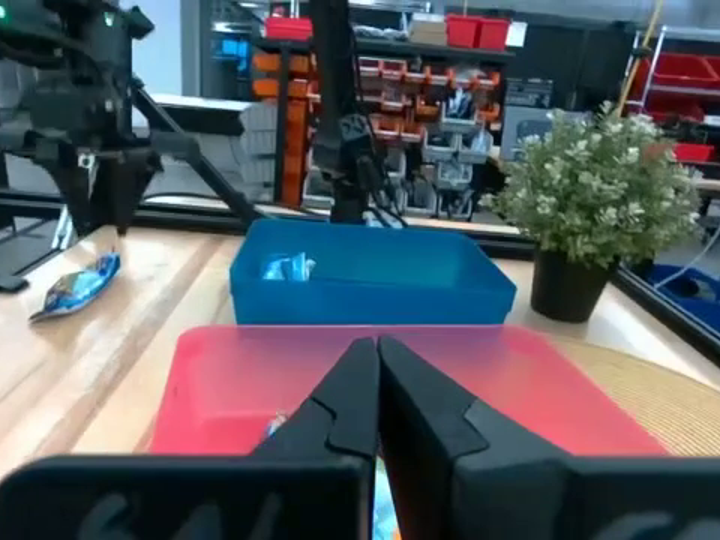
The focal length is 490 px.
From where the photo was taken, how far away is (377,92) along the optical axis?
203.5cm

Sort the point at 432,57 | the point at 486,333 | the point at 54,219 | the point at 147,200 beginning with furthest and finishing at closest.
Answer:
the point at 432,57
the point at 147,200
the point at 54,219
the point at 486,333

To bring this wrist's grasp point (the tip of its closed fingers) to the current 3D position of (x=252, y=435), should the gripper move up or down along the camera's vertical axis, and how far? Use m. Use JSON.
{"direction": "down", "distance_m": 0.089}

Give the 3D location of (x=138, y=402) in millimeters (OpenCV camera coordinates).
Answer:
(-155, 93, 328)

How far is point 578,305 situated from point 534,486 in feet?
1.72

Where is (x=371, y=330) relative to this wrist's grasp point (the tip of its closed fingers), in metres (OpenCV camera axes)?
(0.004, 0.023, 0.230)

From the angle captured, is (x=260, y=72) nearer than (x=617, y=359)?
No

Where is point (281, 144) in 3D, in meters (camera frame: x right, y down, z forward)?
(-0.395, -0.623, 2.396)

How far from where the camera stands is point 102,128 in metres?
0.42

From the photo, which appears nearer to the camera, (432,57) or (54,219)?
(54,219)

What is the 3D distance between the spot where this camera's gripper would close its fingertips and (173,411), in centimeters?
19.2

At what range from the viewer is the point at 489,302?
1.365 feet

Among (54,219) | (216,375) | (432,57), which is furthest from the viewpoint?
(432,57)

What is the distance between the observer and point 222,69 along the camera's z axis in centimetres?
408.7

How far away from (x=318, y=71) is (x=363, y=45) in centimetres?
146.8

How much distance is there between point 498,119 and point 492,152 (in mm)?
148

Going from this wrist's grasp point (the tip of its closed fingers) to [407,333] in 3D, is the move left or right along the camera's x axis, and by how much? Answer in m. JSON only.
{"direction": "right", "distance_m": 0.030}

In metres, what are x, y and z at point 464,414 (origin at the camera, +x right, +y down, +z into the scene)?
(0.015, 0.021, 0.070)

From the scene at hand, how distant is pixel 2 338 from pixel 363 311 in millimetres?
302

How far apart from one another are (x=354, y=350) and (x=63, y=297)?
418mm

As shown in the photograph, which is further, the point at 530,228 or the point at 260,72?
the point at 260,72

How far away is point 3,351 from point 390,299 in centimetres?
31.3

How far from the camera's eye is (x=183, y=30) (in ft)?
12.85

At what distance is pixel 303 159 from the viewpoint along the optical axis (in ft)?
7.89

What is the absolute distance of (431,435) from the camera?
0.217ft

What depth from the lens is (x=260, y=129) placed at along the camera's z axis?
245.2 cm

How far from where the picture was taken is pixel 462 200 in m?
2.18
